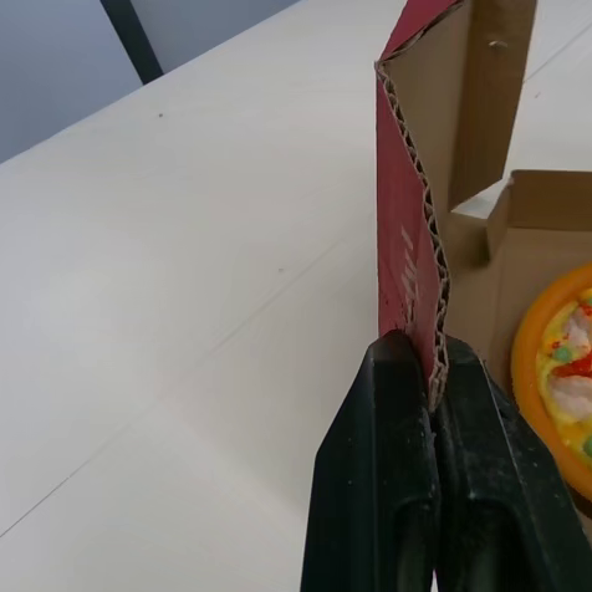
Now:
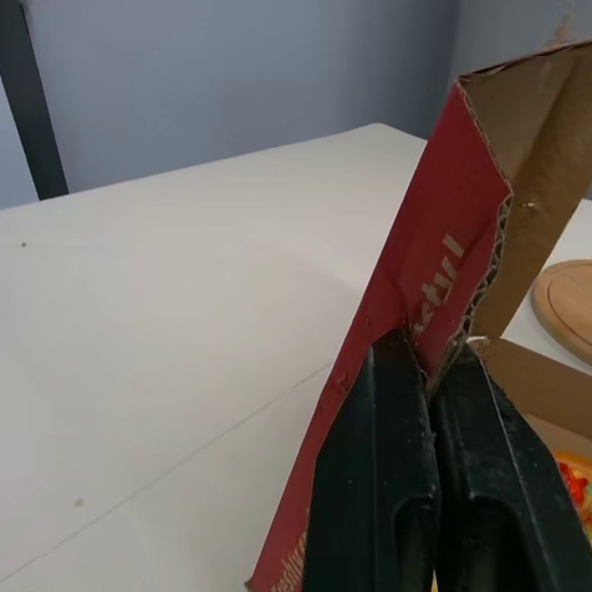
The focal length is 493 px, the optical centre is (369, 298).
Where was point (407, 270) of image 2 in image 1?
on the gripper
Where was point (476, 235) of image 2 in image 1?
on the gripper
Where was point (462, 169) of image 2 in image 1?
on the gripper
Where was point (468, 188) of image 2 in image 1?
on the gripper
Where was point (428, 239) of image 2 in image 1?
on the gripper
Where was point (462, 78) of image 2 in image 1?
on the gripper
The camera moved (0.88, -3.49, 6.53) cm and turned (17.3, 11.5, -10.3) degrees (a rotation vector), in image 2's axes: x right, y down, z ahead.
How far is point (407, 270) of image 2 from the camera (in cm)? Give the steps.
Match in image 1: it moves with the camera, so can't triangulate
Estimated depth ~ 9.3 cm
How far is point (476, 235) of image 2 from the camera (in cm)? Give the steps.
Match in image 1: it moves with the camera, so can't triangulate
Estimated depth ~ 7.5 cm
